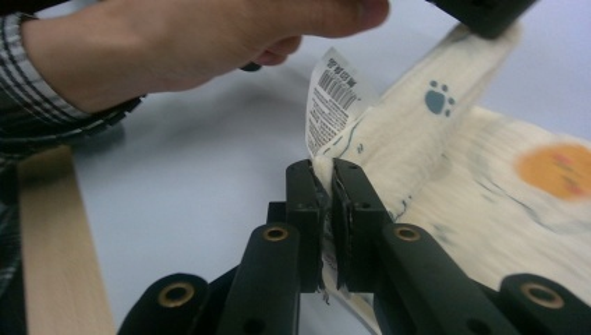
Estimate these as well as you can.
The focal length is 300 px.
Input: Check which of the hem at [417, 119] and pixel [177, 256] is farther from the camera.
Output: Pixel [177, 256].
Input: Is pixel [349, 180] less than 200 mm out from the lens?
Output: Yes.
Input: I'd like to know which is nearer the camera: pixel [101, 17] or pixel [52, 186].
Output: Pixel [101, 17].
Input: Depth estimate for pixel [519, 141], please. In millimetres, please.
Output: 177 mm.
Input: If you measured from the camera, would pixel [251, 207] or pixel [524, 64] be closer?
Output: Pixel [251, 207].
